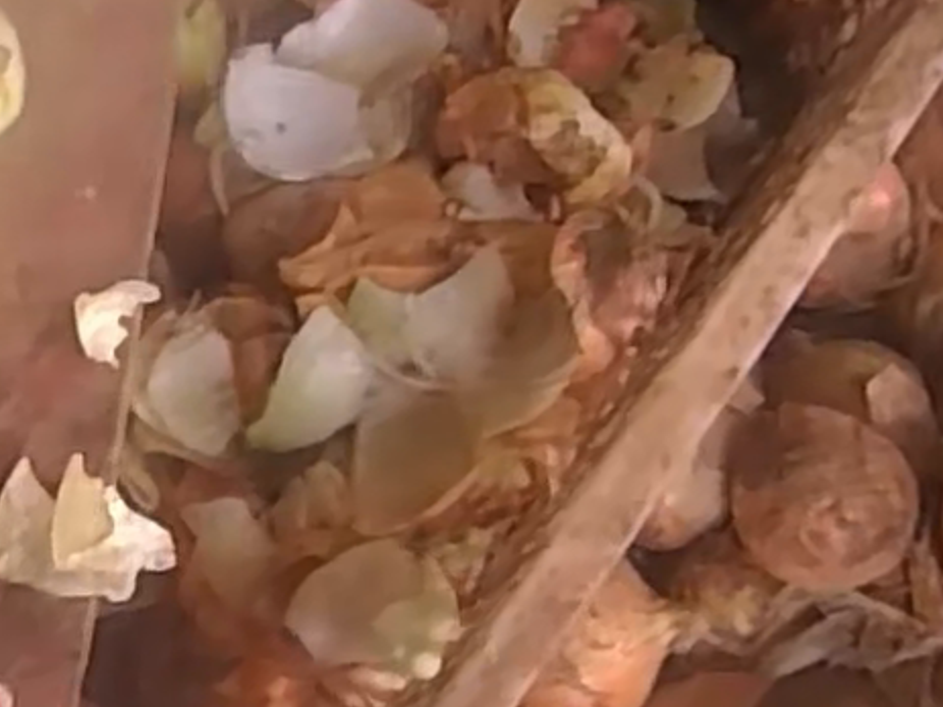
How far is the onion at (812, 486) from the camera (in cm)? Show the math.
Edge pixels: (728, 497), (919, 497)
Real size: about 8.4 cm
Size in the image = 919 - 728 = 191 px
Focal length: about 1380 px
Distance = focal length * real size / size in the image = 1380 * 8.4 / 191 = 60.7 cm
